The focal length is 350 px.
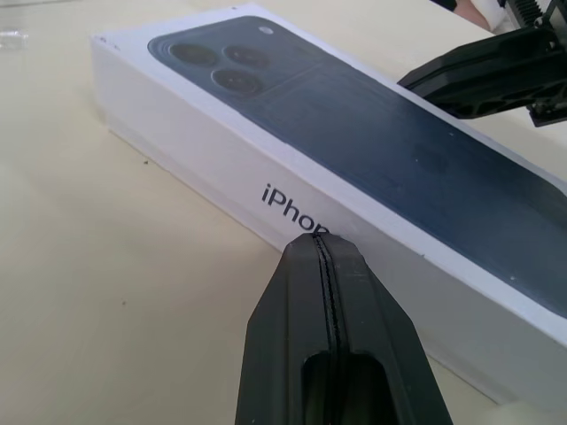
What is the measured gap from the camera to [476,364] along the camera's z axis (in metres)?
0.101

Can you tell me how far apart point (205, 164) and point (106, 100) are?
4.9 cm

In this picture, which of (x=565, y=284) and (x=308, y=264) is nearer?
(x=308, y=264)

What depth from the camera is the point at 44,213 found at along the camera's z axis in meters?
0.108

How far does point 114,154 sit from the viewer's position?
13.1 cm

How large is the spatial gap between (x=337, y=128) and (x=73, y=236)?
89mm

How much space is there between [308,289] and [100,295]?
0.209ft

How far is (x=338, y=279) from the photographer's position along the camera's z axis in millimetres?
70

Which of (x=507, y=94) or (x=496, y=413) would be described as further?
(x=507, y=94)

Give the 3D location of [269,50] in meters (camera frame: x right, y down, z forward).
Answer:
(-0.006, -0.067, 0.142)

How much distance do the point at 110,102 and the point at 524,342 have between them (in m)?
0.148

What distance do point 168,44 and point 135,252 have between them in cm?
7.3

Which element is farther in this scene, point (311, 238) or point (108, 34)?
point (108, 34)

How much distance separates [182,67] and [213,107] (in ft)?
0.075

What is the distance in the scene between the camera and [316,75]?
14.1 centimetres

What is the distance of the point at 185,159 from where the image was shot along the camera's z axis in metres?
0.117

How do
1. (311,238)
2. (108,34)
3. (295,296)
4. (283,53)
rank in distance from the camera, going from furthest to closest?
(283,53)
(108,34)
(311,238)
(295,296)

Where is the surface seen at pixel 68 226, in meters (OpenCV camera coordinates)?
(-0.067, 0.004, 0.107)

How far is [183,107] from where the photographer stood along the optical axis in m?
0.104

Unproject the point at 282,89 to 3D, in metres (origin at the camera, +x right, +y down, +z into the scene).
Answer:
(0.000, -0.044, 0.124)

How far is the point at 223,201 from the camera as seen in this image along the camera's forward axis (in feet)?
0.390

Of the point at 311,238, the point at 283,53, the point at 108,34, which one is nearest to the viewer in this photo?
the point at 311,238

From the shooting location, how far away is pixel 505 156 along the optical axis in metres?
0.145
